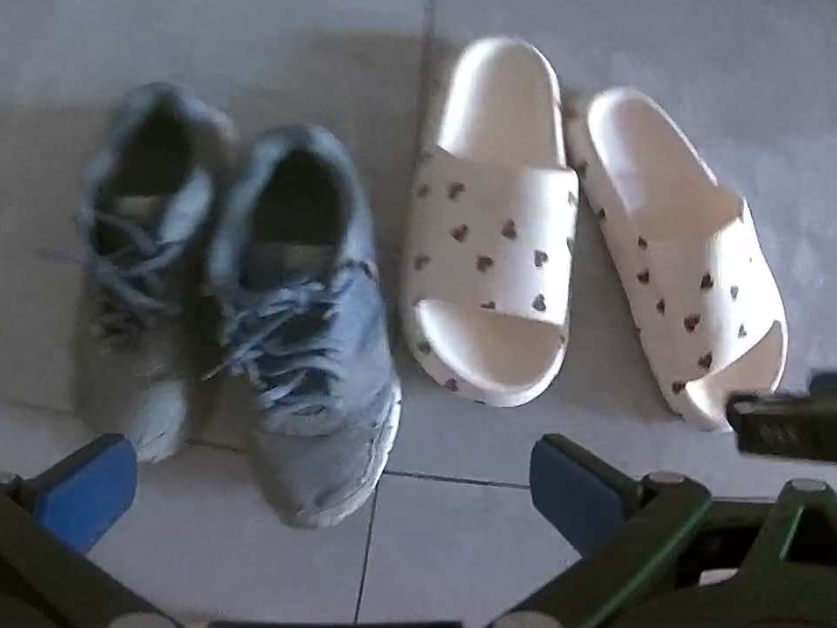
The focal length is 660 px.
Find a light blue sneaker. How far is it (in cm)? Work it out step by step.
Pixel: (292, 268)
Opposite edges: (220, 342), (385, 313)
Apparent size = sqrt((385 - 220)**2 + (342 - 313)**2) = 168 px
Actual size ~ 9.1 cm
Depth = focal length * actual size / apparent size = 660 * 9.1 / 168 = 35.8 cm
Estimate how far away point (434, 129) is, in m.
0.410
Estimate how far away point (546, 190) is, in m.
0.371
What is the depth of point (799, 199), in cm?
43.2
